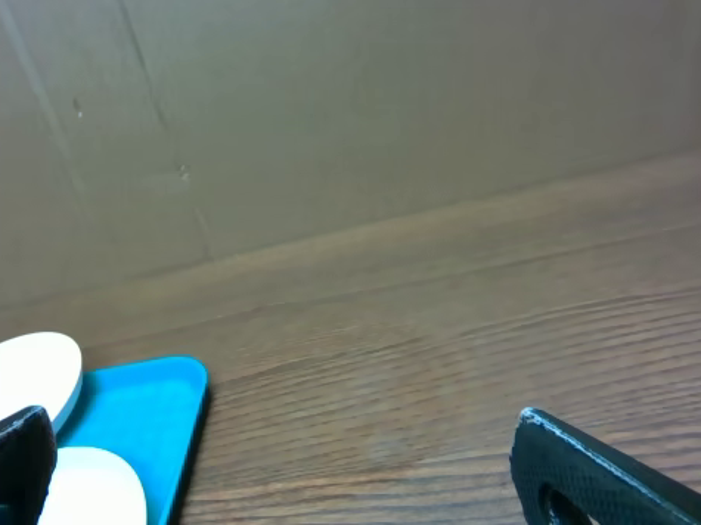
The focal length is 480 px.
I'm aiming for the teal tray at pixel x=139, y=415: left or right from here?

Left

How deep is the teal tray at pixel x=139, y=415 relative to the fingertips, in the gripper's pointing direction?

About 23.3 cm

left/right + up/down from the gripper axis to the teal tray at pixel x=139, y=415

Left: 11.9 cm and down: 21.2 cm

